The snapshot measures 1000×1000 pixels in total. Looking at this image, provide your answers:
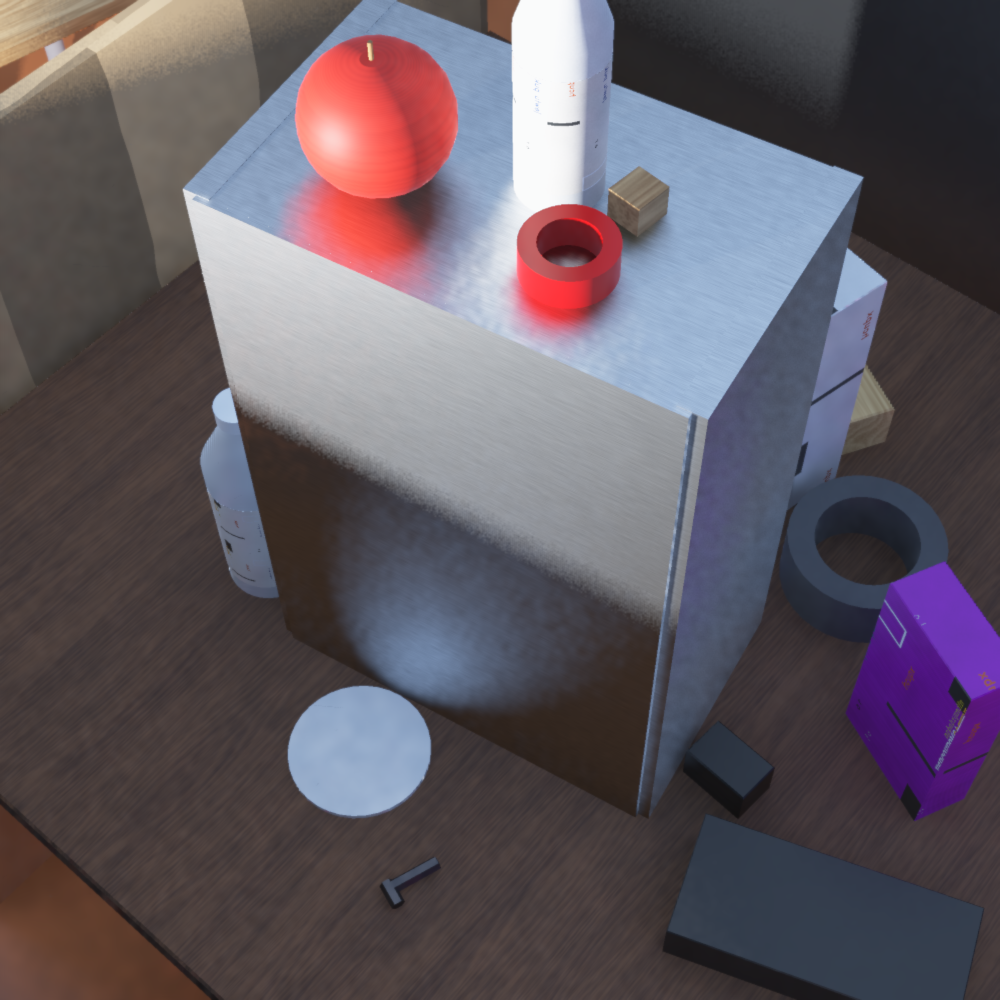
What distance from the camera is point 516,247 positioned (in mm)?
799

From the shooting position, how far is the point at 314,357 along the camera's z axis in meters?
0.896

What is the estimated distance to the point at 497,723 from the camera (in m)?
1.132

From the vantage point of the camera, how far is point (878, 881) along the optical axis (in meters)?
1.061

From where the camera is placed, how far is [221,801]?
3.736ft

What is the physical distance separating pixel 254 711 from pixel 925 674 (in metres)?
0.464

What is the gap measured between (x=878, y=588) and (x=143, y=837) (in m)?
0.537

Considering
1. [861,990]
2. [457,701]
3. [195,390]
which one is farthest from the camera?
[195,390]

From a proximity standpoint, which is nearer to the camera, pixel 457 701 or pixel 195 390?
pixel 457 701

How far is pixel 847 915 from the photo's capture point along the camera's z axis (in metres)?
1.049

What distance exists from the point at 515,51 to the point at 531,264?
0.322 feet

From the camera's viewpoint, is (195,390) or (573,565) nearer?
(573,565)

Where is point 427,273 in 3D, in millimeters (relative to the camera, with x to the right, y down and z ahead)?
(-35, -111, 813)

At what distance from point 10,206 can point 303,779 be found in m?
0.476

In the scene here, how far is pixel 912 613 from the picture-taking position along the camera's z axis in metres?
1.014

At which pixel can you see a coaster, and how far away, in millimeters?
(359,752), 1154 millimeters

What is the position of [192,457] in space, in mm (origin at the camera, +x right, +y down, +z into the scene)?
(-241, -33, 1304)

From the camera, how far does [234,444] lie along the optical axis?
43.40 inches
